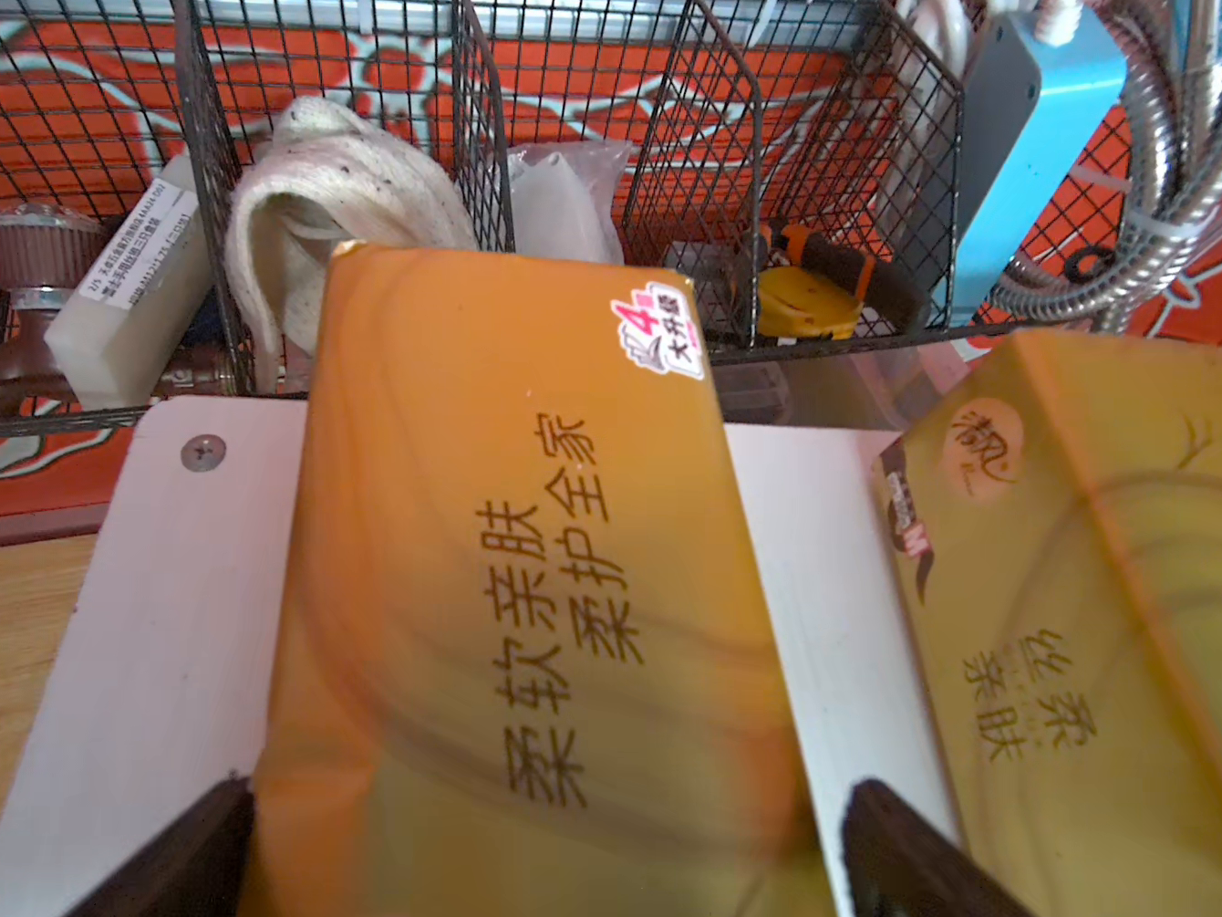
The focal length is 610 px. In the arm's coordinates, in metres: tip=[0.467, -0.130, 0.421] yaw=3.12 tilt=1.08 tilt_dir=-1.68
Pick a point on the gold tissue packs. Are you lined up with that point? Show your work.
Gold tissue packs: pixel (509, 592)
Where the gripper would land, going straight down: (538, 808)
Error right in the image ≈ -0.007 m
Error up in the image ≈ 0.023 m
Image right, in the arm's axes = (cos(yaw), sin(yaw)) = (cos(3.12), sin(3.12)) = (-1.000, 0.022)
Image up, in the arm's axes = (-sin(yaw), cos(yaw)) = (-0.022, -1.000)
Move = error right × image right + error up × image up = -0.007 × (-1.000, 0.022) + 0.023 × (-0.022, -1.000) = (0.006, -0.023) m
New position = tip + move = (0.467, -0.130) + (0.006, -0.023) = (0.473, -0.153) m
Length of the move = √(0.006² + (-0.023)²) = 0.024 m
Lined up (within 0.02 m)? 0.024 ≥ 0.02, so no
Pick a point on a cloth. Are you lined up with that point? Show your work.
Cloth: pixel (316, 186)
Where the gripper would land, going straight down: (538, 808)
Error right in the image ≈ -0.066 m
Error up in the image ≈ 0.160 m
Image right, in the arm's axes = (cos(yaw), sin(yaw)) = (cos(3.12), sin(3.12)) = (-1.000, 0.022)
Image up, in the arm's axes = (-sin(yaw), cos(yaw)) = (-0.022, -1.000)
Move = error right × image right + error up × image up = -0.066 × (-1.000, 0.022) + 0.160 × (-0.022, -1.000) = (0.062, -0.161) m
New position = tip + move = (0.467, -0.130) + (0.062, -0.161) = (0.529, -0.291) m
Length of the move = √(0.062² + (-0.161)²) = 0.173 m
Lined up (within 0.02 m)? 0.173 ≥ 0.02, so no
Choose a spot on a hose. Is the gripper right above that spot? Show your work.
Hose: pixel (1161, 150)
Where the gripper would land, going straight down: (538, 808)
Error right in the image ≈ 0.250 m
Error up in the image ≈ 0.222 m
Image right, in the arm's axes = (cos(yaw), sin(yaw)) = (cos(3.12), sin(3.12)) = (-1.000, 0.022)
Image up, in the arm's axes = (-sin(yaw), cos(yaw)) = (-0.022, -1.000)
Move = error right × image right + error up × image up = 0.250 × (-1.000, 0.022) + 0.222 × (-0.022, -1.000) = (-0.255, -0.216) m
New position = tip + move = (0.467, -0.130) + (-0.255, -0.216) = (0.212, -0.346) m
Length of the move = √((-0.255)² + (-0.216)²) = 0.334 m
Lined up (within 0.02 m)? 0.334 ≥ 0.02, so no
